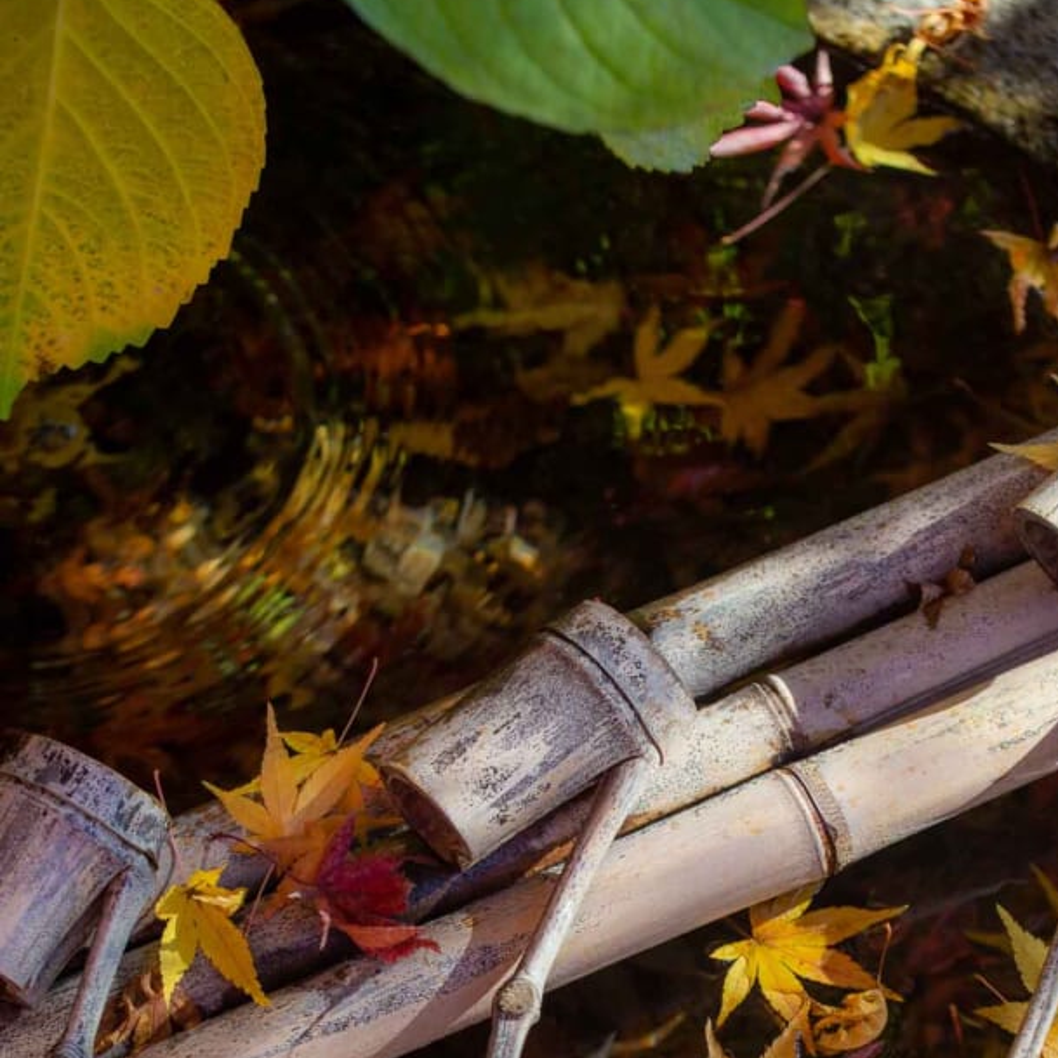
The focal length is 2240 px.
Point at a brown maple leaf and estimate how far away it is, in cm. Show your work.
Position in the image: (773, 383)
Endpoints: (728, 442), (803, 304)
Size in pixels = √((803 − 728)² + (442 − 304)²) = 157 px
Physical size ≈ 5.8 cm
Distance from the camera = focal length × physical size ÷ size in pixels = 2240 × 5.8 ÷ 157 = 82.8 cm
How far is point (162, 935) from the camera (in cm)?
64.3
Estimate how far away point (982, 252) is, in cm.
83.3
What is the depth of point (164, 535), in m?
0.812
